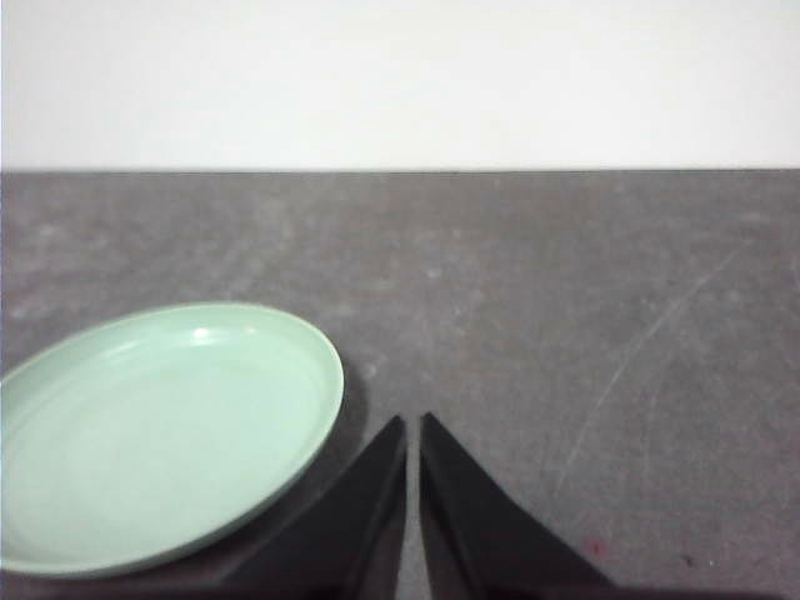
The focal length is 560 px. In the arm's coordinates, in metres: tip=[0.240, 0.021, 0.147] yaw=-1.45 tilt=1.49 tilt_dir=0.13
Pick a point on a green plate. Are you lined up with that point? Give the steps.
Green plate: pixel (156, 428)
Where the gripper would land, going straight down: below the image
Error right in the image ≈ -0.154 m
Error up in the image ≈ 0.159 m
Image right, in the arm's axes = (cos(yaw), sin(yaw)) = (cos(-1.45), sin(-1.45)) = (0.121, -0.993)
Image up, in the arm's axes = (-sin(yaw), cos(yaw)) = (0.993, 0.121)
Move = error right × image right + error up × image up = -0.154 × (0.121, -0.993) + 0.159 × (0.993, 0.121) = (0.139, 0.172) m
New position = tip + move = (0.240, 0.021) + (0.139, 0.172) = (0.379, 0.193) m
Distance to move = √(0.139² + 0.172²) = 0.221 m
Lined up (within 0.02 m)? 0.221 ≥ 0.02, so no
